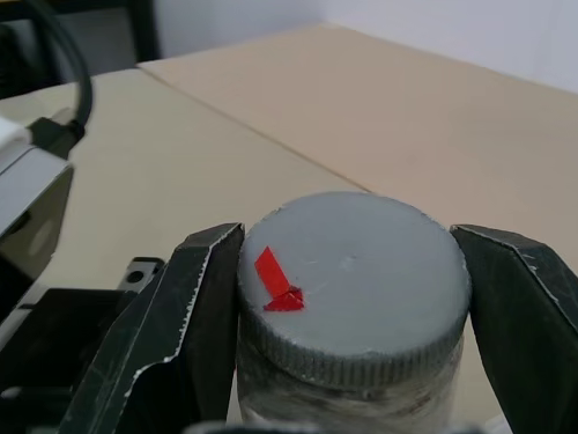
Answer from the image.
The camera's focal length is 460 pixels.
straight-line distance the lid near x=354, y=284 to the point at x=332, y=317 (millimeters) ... 8
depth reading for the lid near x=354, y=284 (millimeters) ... 84
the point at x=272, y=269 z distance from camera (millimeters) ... 87
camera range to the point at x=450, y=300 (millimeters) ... 81
